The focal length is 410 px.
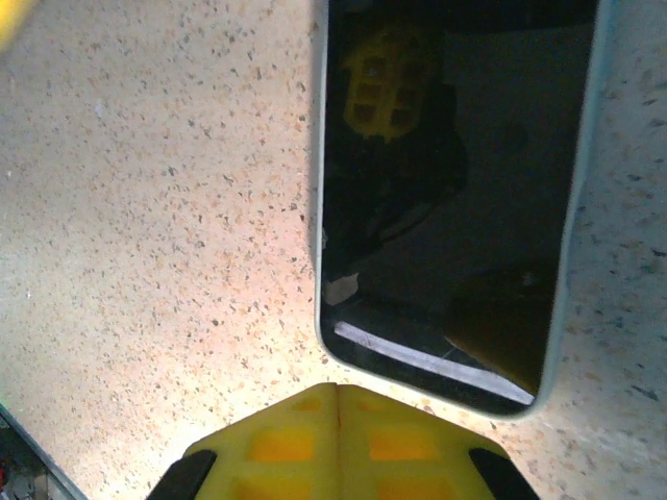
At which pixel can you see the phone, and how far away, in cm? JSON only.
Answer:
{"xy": [448, 188], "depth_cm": 11.2}

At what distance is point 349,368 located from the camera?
5.79 inches

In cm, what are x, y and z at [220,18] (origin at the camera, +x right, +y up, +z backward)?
(-4.6, 9.4, -16.1)

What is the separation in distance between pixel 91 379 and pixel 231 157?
20.6cm

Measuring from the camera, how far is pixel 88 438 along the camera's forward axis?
0.291m

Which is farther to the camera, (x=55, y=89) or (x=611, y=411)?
(x=55, y=89)

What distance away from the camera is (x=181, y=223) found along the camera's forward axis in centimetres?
19.3

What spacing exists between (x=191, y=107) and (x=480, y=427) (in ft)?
0.552

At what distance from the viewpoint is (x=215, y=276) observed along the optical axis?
0.605ft

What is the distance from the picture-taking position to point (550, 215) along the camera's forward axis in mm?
99

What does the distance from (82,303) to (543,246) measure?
0.276 m

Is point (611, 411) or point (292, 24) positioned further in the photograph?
point (292, 24)

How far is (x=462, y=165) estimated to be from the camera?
109 mm

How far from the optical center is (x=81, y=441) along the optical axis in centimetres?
29.8

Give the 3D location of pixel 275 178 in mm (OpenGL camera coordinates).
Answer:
(-23, 29, -156)

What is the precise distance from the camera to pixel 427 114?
11.2cm

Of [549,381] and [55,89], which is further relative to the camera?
[55,89]

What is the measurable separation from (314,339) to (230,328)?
48mm
